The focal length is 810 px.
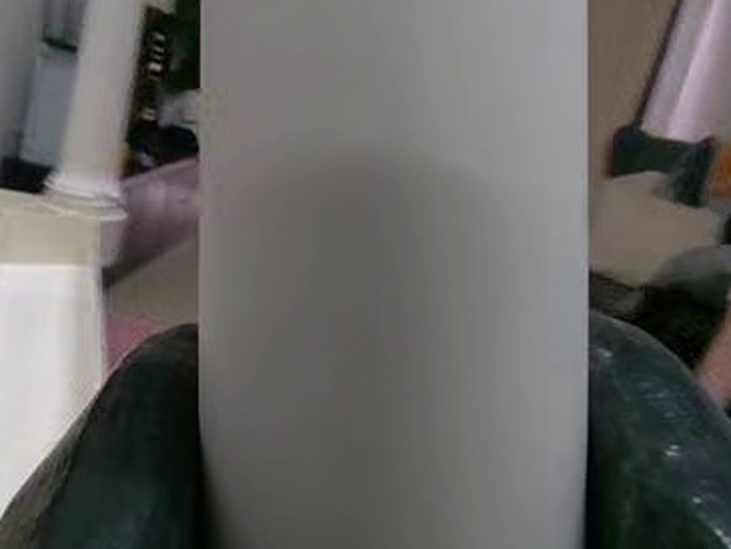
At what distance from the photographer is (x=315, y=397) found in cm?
6.2

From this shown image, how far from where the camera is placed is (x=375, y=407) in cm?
6.1

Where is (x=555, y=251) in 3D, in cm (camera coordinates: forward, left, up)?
(6.5, -1.5, 0.2)

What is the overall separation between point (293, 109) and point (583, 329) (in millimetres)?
30

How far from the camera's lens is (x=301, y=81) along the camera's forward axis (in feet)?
0.20

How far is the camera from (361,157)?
61 millimetres

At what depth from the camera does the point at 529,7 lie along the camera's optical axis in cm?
6.3

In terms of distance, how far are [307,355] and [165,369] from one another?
0.059 ft

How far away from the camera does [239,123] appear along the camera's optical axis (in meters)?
0.06

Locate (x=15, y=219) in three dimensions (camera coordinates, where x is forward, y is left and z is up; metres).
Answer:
(0.482, 0.219, 0.035)

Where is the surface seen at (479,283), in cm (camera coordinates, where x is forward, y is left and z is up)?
(6.2, -0.8, -0.1)

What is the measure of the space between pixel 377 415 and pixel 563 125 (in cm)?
2.7

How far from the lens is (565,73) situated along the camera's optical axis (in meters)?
0.07

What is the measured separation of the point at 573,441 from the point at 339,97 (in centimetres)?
3.4

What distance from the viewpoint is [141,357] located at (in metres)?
0.08

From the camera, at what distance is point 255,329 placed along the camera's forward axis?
0.210ft

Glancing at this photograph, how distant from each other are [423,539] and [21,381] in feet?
0.95

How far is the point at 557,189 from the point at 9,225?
47.5 centimetres
